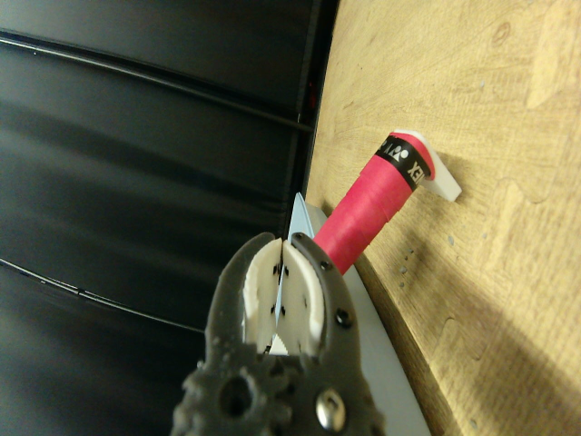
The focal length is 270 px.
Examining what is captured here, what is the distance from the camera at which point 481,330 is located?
0.098 metres

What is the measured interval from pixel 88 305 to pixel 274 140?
61.1cm

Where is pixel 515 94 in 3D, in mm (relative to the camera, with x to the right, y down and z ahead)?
(92, -39, 101)

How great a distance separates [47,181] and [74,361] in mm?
450

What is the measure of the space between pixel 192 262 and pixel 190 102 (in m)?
0.397

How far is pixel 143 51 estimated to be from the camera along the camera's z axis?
630 mm

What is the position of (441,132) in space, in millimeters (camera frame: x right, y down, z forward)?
(90, -34, 144)

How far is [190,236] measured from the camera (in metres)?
0.676

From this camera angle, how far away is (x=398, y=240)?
17.0cm

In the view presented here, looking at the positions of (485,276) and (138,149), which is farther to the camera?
(138,149)

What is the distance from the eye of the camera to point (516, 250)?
0.090 meters

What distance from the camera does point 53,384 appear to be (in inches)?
25.62

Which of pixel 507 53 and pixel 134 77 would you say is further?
pixel 134 77

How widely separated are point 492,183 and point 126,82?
0.737 metres

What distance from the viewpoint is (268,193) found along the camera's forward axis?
68.4 centimetres

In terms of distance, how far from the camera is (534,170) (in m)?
0.088

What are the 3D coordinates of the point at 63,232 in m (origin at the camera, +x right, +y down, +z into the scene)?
(-0.522, 0.089, 0.658)

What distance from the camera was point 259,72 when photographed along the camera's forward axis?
2.124 feet

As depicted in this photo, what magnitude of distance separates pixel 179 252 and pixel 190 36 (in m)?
0.522

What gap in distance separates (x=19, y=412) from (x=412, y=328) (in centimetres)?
100.6

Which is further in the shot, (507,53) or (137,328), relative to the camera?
(137,328)
